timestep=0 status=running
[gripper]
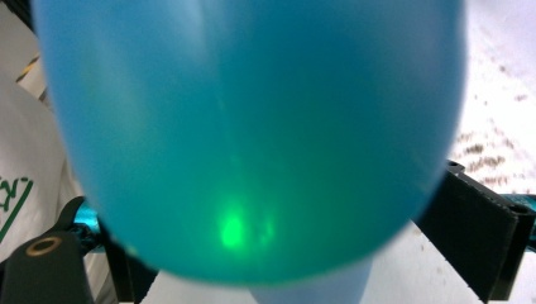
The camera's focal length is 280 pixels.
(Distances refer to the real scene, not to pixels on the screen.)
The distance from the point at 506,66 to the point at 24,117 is 0.45 m.
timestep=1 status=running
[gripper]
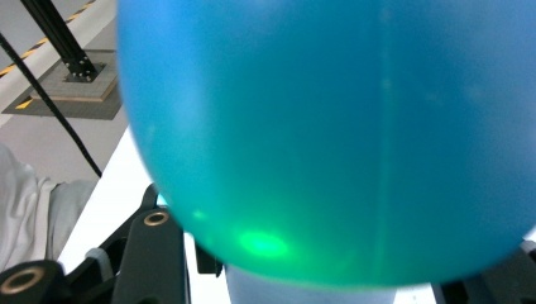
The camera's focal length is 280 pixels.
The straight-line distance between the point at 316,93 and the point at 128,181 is 0.29 m.
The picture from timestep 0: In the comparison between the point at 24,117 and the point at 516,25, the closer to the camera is the point at 516,25.
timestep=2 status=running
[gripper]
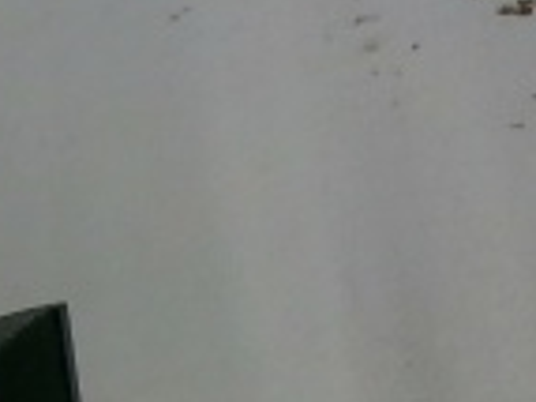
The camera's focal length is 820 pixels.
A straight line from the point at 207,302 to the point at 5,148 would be 0.09 m long.
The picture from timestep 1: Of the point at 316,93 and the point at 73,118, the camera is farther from the point at 73,118.
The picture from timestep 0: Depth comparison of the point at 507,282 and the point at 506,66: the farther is the point at 506,66.
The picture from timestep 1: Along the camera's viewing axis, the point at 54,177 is 1.13 m out.
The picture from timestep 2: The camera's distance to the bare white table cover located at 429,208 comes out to 0.27 m.
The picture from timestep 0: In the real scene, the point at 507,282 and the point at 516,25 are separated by 0.28 m, point to point.
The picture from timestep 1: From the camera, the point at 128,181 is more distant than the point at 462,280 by 0.23 m.
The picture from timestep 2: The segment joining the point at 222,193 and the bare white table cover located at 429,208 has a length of 0.07 m.
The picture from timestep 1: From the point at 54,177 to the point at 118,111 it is 0.41 m.
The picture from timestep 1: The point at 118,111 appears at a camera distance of 1.36 m.
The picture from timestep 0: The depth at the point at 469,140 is 0.19 m.
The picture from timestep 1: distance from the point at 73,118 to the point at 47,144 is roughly 0.17 m
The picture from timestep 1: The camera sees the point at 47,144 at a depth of 1.24 m.
